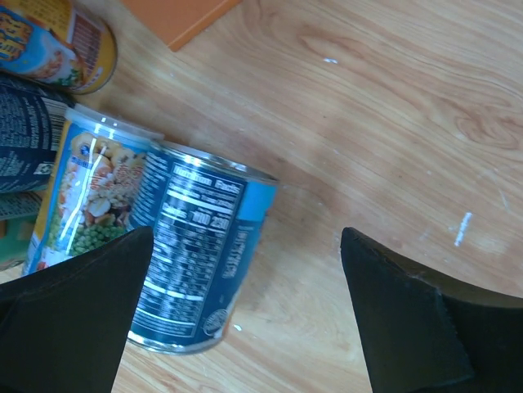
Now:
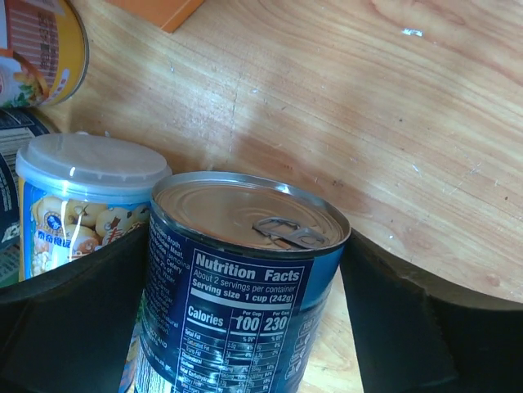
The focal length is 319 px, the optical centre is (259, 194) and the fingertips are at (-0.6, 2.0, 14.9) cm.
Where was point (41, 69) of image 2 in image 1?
[86, 62]
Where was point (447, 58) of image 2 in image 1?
[353, 78]
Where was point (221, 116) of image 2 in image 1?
[202, 108]
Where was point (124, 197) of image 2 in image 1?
[134, 142]
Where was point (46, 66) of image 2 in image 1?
[89, 61]
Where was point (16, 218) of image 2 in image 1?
[49, 158]
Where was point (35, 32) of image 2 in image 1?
[88, 39]
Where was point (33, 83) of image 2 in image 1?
[79, 70]
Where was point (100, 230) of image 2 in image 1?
[114, 161]
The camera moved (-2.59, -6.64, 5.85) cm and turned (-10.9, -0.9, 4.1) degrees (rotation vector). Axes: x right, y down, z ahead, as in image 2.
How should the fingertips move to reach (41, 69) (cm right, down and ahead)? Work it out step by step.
Same point in image 1: (86, 62)
Lens distortion: small
Without the rotation = (86, 62) rotated by (10.9, 0.9, -4.1) degrees = (63, 0)
Parallax in y = 0 − 69 = -69 px
Pixels from centre = 0 − 194 = -194 px
Depth = (focal length × move down − pixels from centre × move ahead) / parallax = (319 × (-6.64) − (-194) × 5.85) / (-69) = (-2118.16 − (-1134.9)) / (-69) = -983.26 / (-69) = 14.3 cm
Right of the camera ≈ -9.9 cm
Down from the camera ≈ -5.7 cm
From the fingertips = (right, down, depth) − fingertips = (-9.9, -5.7, 14.3) − (-0.6, 2.0, 14.9) = (-9.3, -7.7, -0.6) cm
If I closed now, would that point be between the fingertips? no
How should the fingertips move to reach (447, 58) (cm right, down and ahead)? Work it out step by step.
Same point in image 1: (353, 78)
Lens distortion: small
Without the rotation = (353, 78) rotated by (10.9, 0.9, -4.1) degrees = (356, -5)
Parallax in x = 356 − 447 = -91 px
Pixels from centre = 356 − 259 = 97 px
Depth = (focal length × move right − pixels from centre × move ahead) / parallax = (319 × (-2.59) − 97 × 5.85) / (-91) = (-826.21 − 567.45) / (-91) = -1393.66 / (-91) = 15.3 cm
Right of the camera ≈ 9.2 cm
Down from the camera ≈ -6.6 cm
From the fingertips = (right, down, depth) − fingertips = (9.2, -6.6, 15.3) − (-0.6, 2.0, 14.9) = (9.8, -8.6, 0.4) cm
If I closed now, would that point be between the fingertips? no
